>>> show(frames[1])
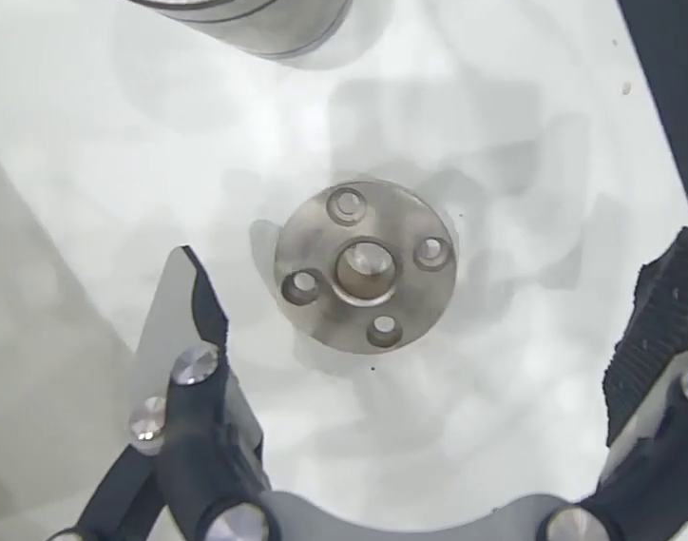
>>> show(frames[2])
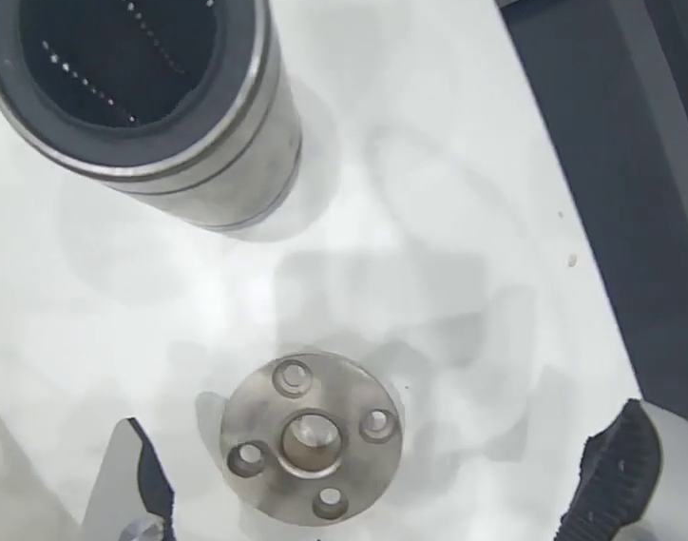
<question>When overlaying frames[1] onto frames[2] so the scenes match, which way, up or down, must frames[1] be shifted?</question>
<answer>down</answer>
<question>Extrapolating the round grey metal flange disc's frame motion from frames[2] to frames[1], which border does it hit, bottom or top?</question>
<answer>top</answer>
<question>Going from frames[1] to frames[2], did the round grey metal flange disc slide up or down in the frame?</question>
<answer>down</answer>
